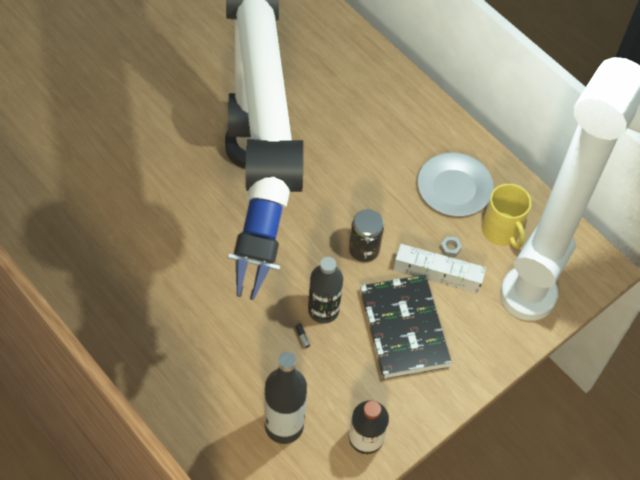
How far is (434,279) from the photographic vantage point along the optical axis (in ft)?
7.776

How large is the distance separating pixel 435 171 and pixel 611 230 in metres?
0.412

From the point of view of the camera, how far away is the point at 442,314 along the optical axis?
2.341 metres

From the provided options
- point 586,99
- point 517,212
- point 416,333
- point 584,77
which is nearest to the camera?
point 586,99

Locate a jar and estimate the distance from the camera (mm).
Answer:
(366, 235), 2302 mm

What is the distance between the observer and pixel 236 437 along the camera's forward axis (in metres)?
2.187

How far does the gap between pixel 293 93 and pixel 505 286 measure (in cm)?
67.3

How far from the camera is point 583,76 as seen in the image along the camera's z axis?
11.784ft

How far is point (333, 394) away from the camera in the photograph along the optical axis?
2240 millimetres

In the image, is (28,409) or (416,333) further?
(28,409)

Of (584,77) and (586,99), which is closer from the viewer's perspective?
(586,99)

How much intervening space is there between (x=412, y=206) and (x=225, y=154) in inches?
16.79

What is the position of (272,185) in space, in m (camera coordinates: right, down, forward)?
(-0.084, -0.097, 2.032)

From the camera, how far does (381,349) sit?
2268 millimetres

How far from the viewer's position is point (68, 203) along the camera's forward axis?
95.97 inches

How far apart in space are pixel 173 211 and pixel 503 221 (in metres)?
0.695

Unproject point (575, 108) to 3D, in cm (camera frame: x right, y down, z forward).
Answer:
(39.9, -20.5, 179.0)

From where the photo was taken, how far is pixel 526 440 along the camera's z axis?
2964 mm
